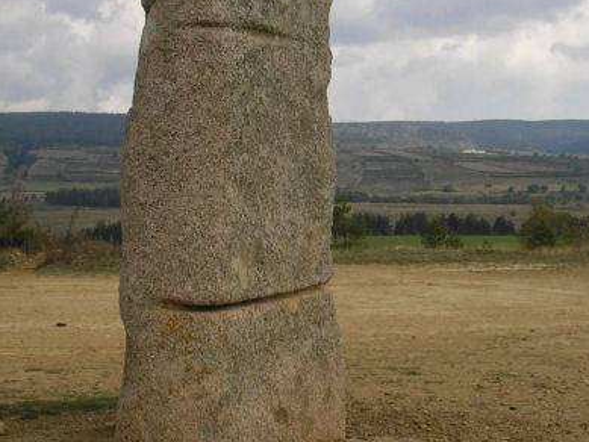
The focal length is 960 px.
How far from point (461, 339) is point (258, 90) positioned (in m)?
8.67

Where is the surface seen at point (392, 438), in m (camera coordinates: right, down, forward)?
(0.88, 1.94, 8.69)

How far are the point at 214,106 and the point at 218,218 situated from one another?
0.85 m

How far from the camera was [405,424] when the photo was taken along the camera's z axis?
30.2 feet

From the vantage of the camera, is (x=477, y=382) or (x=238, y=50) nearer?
(x=238, y=50)

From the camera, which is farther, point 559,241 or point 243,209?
point 559,241

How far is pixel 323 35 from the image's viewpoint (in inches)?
330

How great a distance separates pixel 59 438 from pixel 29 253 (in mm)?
22433

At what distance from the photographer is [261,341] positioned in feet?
25.0

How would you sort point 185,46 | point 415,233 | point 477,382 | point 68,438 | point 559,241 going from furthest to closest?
1. point 415,233
2. point 559,241
3. point 477,382
4. point 68,438
5. point 185,46

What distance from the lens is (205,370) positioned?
726cm

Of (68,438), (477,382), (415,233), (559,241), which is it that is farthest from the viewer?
(415,233)

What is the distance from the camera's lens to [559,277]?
2633 centimetres

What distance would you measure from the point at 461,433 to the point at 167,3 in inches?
183

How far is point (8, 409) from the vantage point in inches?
385

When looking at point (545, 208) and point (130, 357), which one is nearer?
point (130, 357)

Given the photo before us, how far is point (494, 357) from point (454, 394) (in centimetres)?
269

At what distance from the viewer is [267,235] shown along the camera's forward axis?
25.1 ft

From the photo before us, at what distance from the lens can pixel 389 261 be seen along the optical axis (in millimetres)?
30437

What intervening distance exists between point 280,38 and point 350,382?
518cm

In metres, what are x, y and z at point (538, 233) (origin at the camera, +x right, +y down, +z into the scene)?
(11.66, 0.60, 45.62)

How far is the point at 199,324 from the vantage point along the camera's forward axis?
7.24 meters

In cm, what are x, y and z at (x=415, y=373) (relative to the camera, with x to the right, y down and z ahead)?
(152, 190, 1210)
